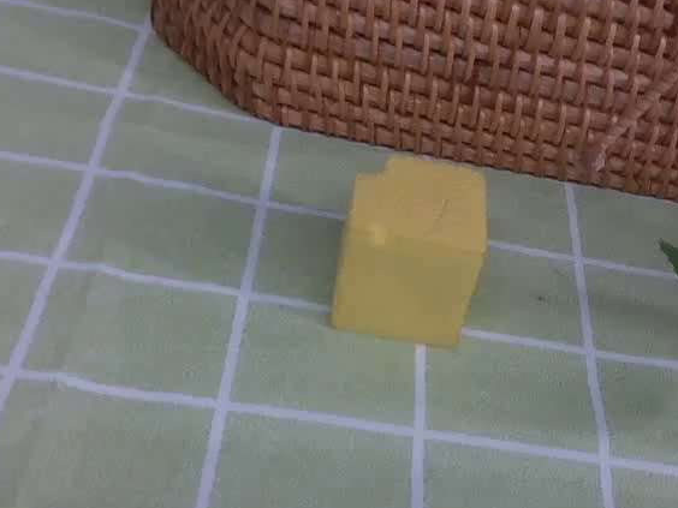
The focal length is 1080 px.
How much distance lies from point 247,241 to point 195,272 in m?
0.021

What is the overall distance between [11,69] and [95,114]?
31 millimetres

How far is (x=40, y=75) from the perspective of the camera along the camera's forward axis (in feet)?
1.144

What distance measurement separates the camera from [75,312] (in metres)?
0.275

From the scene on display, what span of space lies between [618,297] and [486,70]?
3.09 inches

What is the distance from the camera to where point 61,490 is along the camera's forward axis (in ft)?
0.768

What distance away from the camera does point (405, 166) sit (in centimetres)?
27.6

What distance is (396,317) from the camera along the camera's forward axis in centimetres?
27.6

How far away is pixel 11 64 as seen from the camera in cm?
34.8

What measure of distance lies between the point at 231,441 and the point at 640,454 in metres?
0.107

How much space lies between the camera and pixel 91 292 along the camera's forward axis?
281mm

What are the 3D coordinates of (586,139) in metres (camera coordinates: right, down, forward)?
(0.075, -0.035, 0.327)

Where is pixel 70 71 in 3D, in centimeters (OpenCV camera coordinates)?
(-8.3, -5.6, 35.4)

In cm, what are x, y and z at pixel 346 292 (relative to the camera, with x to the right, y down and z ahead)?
(0.2, 1.0, 27.2)

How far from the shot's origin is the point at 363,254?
263mm

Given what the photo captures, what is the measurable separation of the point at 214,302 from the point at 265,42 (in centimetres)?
8.4

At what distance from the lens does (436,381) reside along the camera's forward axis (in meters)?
0.282

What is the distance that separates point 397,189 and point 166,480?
9.0 centimetres
